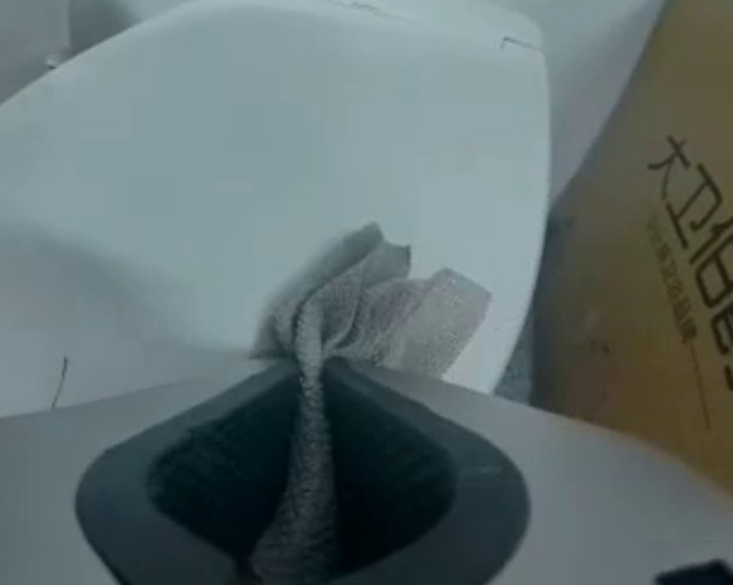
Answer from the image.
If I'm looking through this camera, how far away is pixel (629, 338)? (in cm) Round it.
46 cm
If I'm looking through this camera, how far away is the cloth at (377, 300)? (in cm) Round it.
13 cm
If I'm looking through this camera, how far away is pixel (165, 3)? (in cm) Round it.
60 cm
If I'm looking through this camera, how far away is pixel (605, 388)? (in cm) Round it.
49 cm
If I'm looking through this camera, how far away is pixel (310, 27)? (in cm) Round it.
29 cm
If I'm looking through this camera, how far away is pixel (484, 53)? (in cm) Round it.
31 cm
